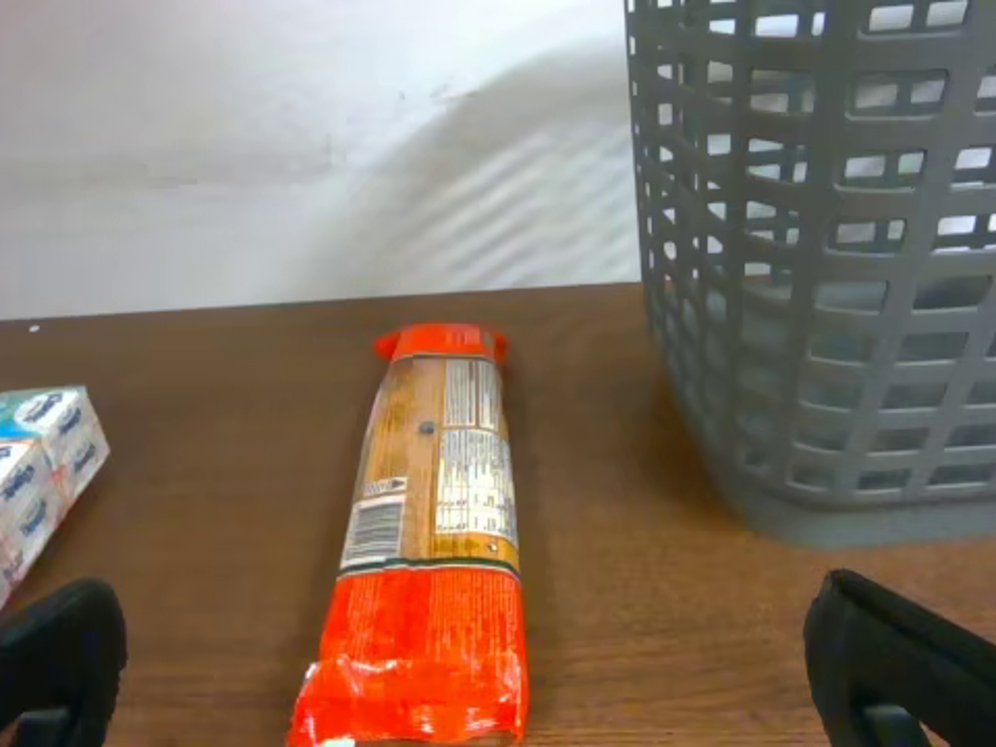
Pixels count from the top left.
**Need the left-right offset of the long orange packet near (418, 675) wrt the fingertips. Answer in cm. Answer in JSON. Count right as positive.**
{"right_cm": -2.3}

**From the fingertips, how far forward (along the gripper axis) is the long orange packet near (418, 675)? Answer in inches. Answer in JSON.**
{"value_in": 4.0}

